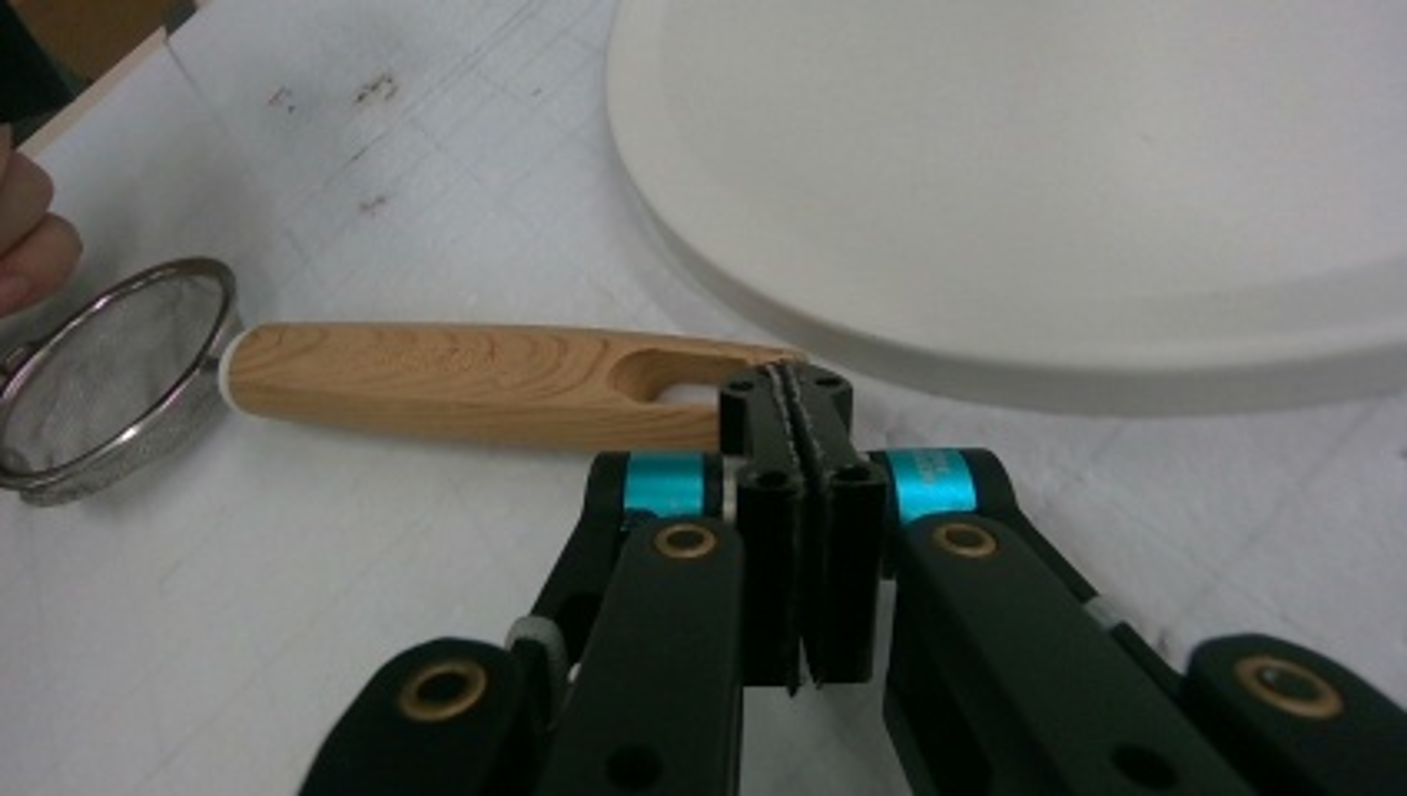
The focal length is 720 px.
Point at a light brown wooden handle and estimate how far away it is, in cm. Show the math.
Location: (516, 386)
Endpoints: (506, 443), (514, 327)
Size in the image = sqrt((514 - 506)^2 + (443 - 327)^2) = 116 px
Real size ≈ 2.1 cm
Depth = focal length * real size / size in the image = 720 * 2.1 / 116 = 13.0 cm
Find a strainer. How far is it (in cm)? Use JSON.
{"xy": [114, 386], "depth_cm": 19.8}
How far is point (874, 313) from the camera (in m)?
0.11
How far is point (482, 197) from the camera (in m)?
0.18
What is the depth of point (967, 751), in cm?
6.1
